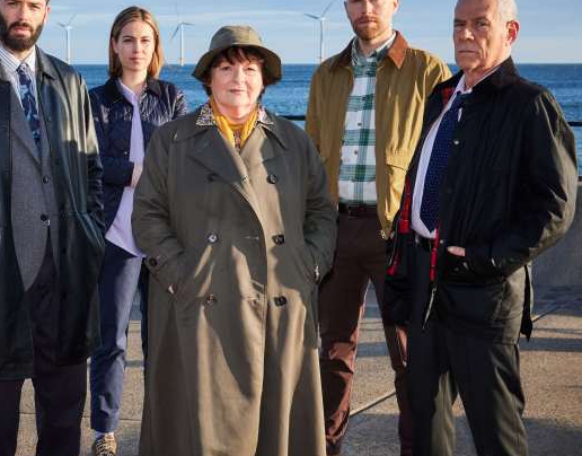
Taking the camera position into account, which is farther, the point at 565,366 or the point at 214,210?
the point at 565,366

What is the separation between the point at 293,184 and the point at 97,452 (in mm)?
1867

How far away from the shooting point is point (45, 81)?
4.37 m

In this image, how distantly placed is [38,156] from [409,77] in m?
1.74

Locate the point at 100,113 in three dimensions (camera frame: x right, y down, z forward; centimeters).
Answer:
(-92, -56, 522)

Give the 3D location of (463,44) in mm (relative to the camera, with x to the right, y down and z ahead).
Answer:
(633, -677, 4044)

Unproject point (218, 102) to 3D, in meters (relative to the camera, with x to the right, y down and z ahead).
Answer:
(-0.27, -0.47, 4.07)

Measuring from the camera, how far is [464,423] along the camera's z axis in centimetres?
583

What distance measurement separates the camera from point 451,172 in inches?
161

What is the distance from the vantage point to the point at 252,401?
3.95m

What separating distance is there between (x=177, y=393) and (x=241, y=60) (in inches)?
49.6

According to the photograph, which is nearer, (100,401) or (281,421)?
(281,421)

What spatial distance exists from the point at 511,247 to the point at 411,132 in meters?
1.19

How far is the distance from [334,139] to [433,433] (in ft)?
4.83

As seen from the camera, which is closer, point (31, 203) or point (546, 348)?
point (31, 203)

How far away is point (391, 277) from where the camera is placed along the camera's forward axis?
4398mm

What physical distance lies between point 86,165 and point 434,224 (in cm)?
148

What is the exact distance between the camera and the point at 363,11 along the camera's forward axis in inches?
193

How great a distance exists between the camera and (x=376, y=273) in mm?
5003

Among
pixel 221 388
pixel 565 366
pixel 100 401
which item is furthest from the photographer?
pixel 565 366

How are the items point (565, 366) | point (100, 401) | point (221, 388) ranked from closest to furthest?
point (221, 388) < point (100, 401) < point (565, 366)

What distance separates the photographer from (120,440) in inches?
221

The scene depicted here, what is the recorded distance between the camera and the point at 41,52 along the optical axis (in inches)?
175
